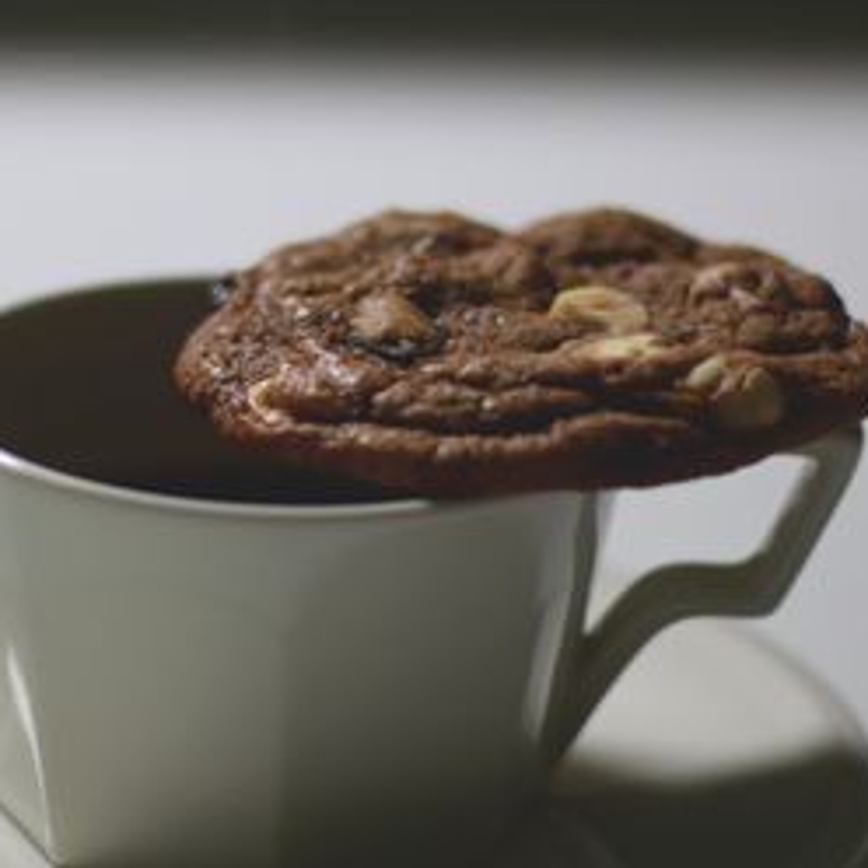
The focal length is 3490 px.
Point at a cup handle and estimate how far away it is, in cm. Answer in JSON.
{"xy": [694, 586], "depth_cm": 42.9}
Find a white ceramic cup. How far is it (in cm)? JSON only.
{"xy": [264, 624], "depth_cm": 38.6}
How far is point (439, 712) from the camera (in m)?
0.398
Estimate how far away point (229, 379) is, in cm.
40.2
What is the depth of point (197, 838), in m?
0.399
